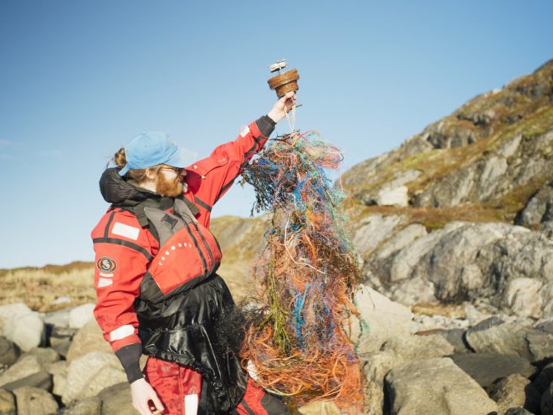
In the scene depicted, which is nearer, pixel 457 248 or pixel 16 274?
pixel 457 248

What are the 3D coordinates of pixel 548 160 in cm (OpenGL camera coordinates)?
(1315, 229, -2127)

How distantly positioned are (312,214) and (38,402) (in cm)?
836

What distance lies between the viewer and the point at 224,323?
12.8 feet

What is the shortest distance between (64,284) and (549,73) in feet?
158

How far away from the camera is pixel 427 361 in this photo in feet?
21.5

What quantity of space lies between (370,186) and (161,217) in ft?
102

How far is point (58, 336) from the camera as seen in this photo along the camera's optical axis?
15.5m

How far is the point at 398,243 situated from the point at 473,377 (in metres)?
11.8

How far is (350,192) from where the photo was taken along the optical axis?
452 centimetres

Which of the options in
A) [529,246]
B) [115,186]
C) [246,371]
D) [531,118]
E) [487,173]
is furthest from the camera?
[531,118]

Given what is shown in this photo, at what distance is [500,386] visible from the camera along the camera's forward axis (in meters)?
6.28

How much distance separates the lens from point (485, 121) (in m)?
44.7

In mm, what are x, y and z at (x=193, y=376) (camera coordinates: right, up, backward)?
(-676, -1382, -3616)

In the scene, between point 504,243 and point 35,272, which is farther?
point 35,272

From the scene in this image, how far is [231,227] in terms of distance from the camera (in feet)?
139

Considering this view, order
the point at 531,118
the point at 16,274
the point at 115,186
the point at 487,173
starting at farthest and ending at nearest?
the point at 16,274
the point at 531,118
the point at 487,173
the point at 115,186

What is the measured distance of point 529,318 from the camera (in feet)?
38.1

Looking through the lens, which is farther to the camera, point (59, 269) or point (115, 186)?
point (59, 269)

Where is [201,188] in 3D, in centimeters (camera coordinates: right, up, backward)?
(-73, 18, -427)

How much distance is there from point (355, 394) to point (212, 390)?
155 centimetres

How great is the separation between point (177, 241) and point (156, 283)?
369 millimetres

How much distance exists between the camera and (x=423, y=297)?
15.2 meters
